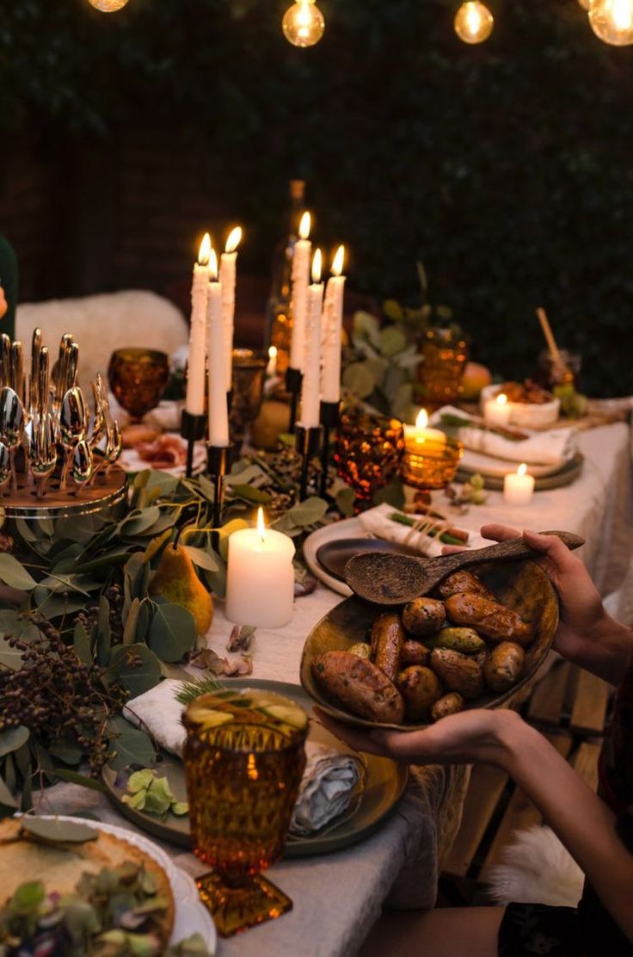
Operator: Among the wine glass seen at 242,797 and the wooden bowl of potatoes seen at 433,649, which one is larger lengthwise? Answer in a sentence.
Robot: Size-wise, of the wine glass seen at 242,797 and the wooden bowl of potatoes seen at 433,649, the bigger one is the wooden bowl of potatoes.
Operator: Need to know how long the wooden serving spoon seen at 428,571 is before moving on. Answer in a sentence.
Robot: At its longest, the wooden serving spoon seen at 428,571 measures roughly 0.23 meters.
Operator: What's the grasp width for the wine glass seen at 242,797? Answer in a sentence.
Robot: Edge to edge, the wine glass seen at 242,797 spans 0.08 meters.
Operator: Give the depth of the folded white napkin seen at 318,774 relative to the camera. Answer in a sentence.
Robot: The picture puts the folded white napkin seen at 318,774 at a depth of 1.33 meters.
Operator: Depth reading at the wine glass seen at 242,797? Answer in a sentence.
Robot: The camera is separated from the wine glass seen at 242,797 by 1.17 meters.
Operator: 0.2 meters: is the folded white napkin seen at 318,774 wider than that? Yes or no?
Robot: no
